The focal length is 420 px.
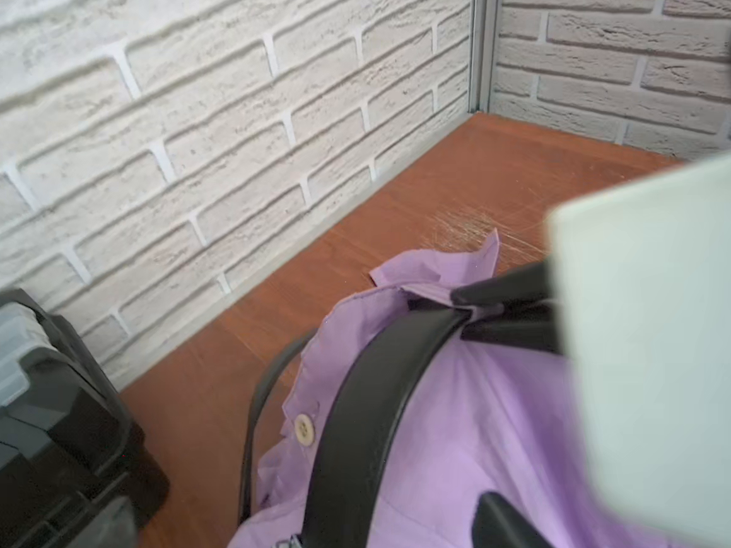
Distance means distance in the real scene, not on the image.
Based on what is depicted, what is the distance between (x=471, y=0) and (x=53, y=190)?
709mm

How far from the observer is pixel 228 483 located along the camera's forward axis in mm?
398

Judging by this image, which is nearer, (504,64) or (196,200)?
(196,200)

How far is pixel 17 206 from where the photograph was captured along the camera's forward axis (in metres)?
0.366

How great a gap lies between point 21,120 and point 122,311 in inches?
8.89

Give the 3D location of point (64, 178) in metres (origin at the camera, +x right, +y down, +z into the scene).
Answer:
(-0.301, -0.089, 0.388)

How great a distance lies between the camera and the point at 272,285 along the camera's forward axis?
57.8cm

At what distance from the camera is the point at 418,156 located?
75.4cm

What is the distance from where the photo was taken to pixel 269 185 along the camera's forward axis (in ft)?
1.925

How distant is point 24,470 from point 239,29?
17.43 inches

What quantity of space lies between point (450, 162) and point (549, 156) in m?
0.148

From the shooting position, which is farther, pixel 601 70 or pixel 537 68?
pixel 537 68

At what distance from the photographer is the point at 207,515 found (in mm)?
381

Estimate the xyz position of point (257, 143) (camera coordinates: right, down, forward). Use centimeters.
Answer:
(-14.5, -16.1, 54.7)

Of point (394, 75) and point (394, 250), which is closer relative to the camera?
point (394, 250)

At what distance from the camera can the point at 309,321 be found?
0.528 metres

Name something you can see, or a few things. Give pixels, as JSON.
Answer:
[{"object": "belt", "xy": [369, 415]}, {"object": "pale button", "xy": [306, 426]}]

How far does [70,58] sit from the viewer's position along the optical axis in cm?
35.4
